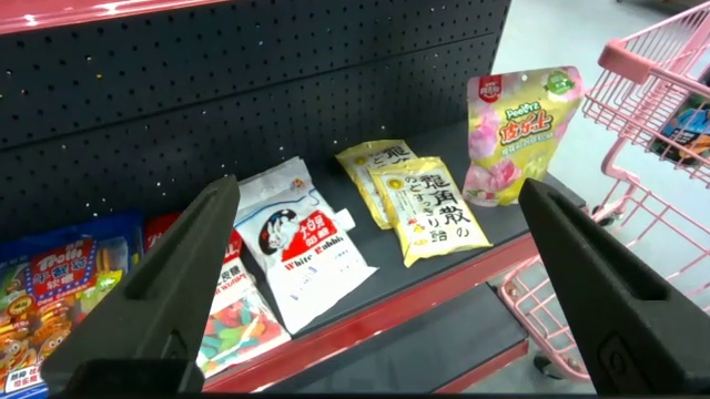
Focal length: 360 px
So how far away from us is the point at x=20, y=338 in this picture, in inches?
It's about 16.1 in away.
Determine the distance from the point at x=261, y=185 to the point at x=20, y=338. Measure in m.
It's about 0.323 m.
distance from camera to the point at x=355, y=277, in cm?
It's 48.2 cm away.
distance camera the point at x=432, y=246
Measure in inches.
I'd say 20.0 in.
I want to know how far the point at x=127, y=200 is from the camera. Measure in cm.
Depth: 53.5 cm.
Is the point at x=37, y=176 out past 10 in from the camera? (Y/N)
Y.
